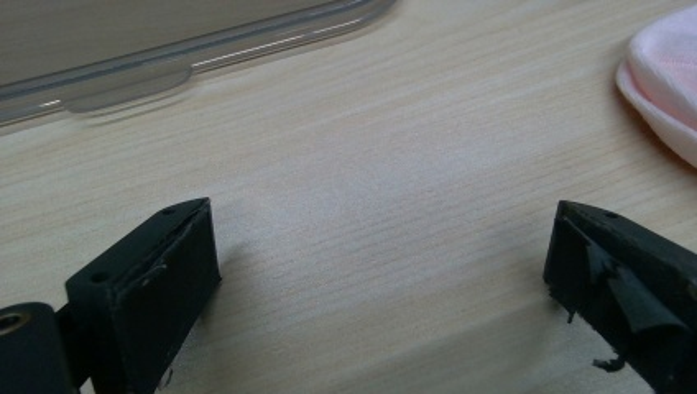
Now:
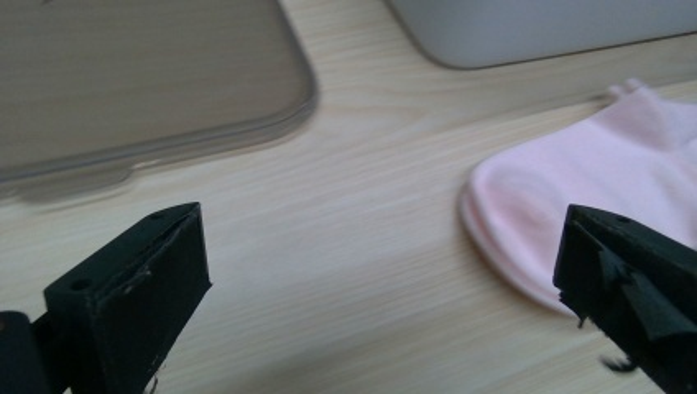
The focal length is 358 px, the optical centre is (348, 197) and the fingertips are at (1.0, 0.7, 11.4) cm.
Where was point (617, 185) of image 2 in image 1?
out of view
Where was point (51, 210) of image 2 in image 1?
[106, 123]
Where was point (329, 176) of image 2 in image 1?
[434, 65]
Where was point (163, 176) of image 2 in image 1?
[228, 78]
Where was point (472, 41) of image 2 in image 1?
out of view
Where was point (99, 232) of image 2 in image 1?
[161, 144]
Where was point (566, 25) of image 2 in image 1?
out of view
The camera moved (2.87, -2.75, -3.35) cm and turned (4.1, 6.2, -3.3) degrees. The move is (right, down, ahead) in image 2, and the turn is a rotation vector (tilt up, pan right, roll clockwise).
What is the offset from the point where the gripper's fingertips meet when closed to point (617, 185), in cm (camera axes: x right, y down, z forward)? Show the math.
In image 1: out of view, so can't triangulate
Estimated depth ≈ 18.6 cm
Right of the camera = (x - centre x) × depth / focal length = (617 - 348) × 18.6 / 358 = 14.0 cm
Down from the camera = (y - centre y) × depth / focal length = (185 - 197) × 18.6 / 358 = -0.6 cm
Offset = (right, down, depth) - fingertips = (14.0, -0.6, 18.6) - (1.0, 0.7, 11.4) = (13.0, -1.3, 7.2) cm
Between the fingers? no
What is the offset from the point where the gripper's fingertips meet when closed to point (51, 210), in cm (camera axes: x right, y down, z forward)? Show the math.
In image 1: (106, 123)
Lens distortion: small
Corrected for the turn = (106, 123) rotated by (-4.1, -6.2, 3.3) degrees = (53, 128)
Disparity in y = 128 - 210 = -82 px
Pixels from centre = 128 - 197 = -69 px
Depth = (focal length × move down - pixels from centre × move ahead) / disparity = (358 × (-2.75) - (-69) × (-3.35)) / (-82) = (-984.5 - 231.15) / (-82) = -1215.65 / (-82) = 14.8 cm
Right of the camera = (x - centre x) × depth / focal length = (51 - 348) × 14.8 / 358 = -12.3 cm
Down from the camera = (y - centre y) × depth / focal length = (210 - 197) × 14.8 / 358 = 0.5 cm
Offset = (right, down, depth) - fingertips = (-12.3, 0.5, 14.8) - (1.0, 0.7, 11.4) = (-13.3, -0.2, 3.4) cm
Between the fingers? no
